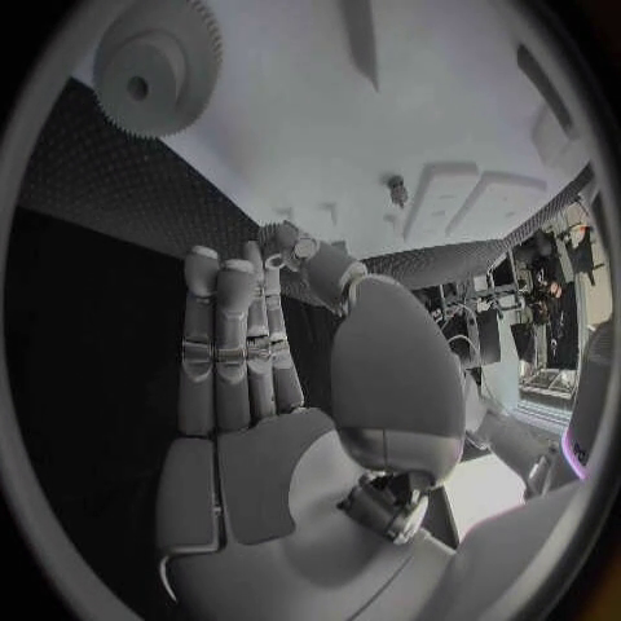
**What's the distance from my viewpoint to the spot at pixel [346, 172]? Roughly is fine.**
11cm.

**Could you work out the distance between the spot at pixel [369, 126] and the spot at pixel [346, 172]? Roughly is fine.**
4cm.

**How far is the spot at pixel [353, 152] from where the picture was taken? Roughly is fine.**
10cm.

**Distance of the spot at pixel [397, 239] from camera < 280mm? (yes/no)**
Yes.

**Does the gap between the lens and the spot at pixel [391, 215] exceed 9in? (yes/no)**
No.

